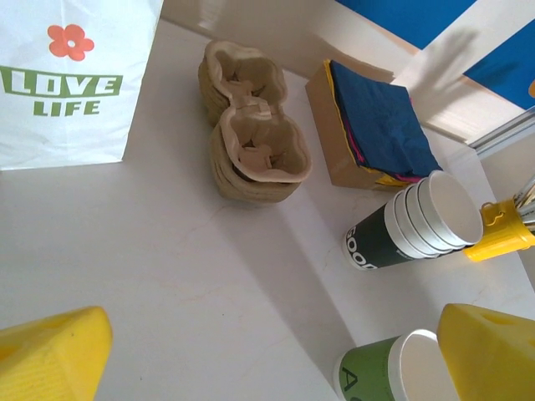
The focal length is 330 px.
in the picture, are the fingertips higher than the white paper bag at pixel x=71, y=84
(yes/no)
No.

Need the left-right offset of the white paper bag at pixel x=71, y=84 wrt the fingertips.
With respect to the gripper tips, the lateral displacement of the white paper bag at pixel x=71, y=84 is 5.7 in to the left.

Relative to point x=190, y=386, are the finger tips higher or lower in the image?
In the image, the finger tips appear higher than point x=190, y=386.

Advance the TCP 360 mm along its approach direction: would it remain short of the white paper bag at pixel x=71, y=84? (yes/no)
No.

